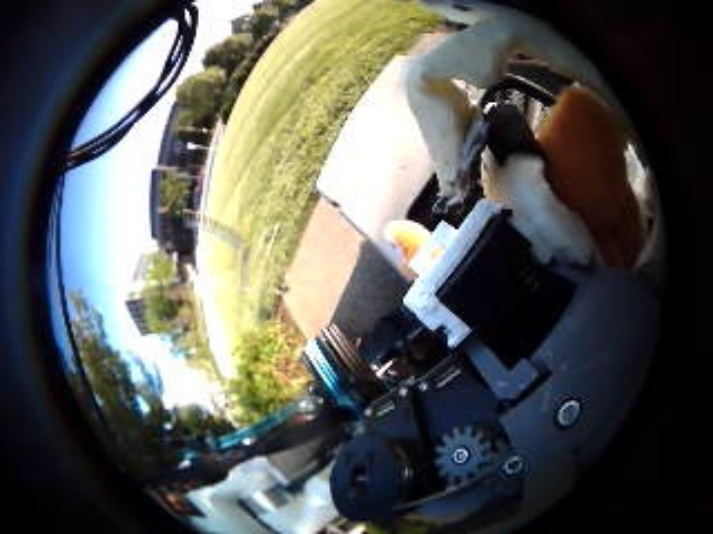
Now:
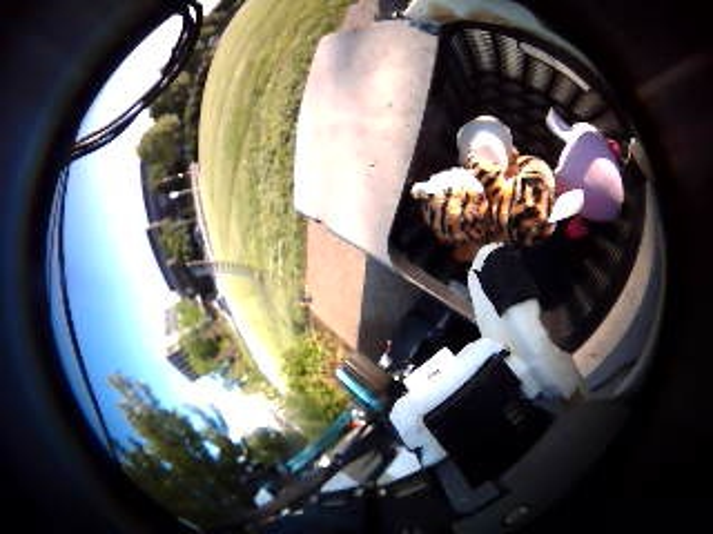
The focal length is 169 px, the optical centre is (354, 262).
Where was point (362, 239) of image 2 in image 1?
[371, 227]
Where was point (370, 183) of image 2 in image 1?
[397, 182]
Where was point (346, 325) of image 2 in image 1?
[312, 325]
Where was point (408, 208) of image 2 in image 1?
[430, 195]
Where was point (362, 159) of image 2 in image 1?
[396, 161]
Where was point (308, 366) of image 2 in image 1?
[263, 353]
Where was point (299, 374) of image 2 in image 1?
[251, 359]
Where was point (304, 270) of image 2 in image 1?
[291, 258]
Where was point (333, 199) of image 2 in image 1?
[357, 187]
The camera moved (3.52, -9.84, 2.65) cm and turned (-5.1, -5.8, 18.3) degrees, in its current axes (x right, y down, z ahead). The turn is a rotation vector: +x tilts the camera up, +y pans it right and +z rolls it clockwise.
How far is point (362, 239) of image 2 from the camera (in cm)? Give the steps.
In image 1: (371, 227)
Lens distortion: small
With the camera's turn undone = (371, 227) rotated by (5.1, 5.8, -18.3) degrees = (374, 204)
Parallax in y = 204 - 239 = -35 px
Pixels from centre = 204 - 262 = -58 px
Depth = (focal length × move down - pixels from centre × move ahead) / parallax = (169 × (-9.84) - (-58) × 2.65) / (-35) = (-1662.96 - (-153.7)) / (-35) = -1509.26 / (-35) = 43.1 cm
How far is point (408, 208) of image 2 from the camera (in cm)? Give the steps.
In image 1: (430, 195)
Lens distortion: too large to triangulate
Estimated depth ≈ 19.4 cm
